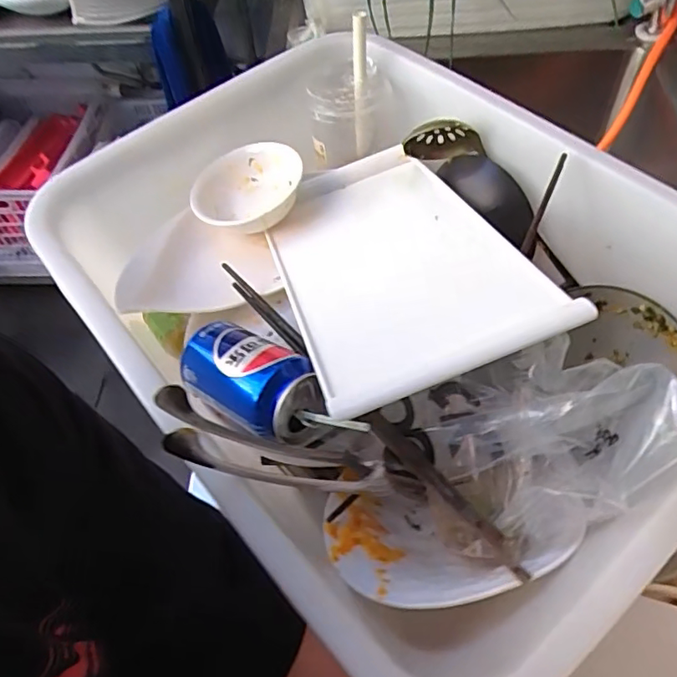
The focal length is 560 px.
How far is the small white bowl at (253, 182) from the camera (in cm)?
56.0
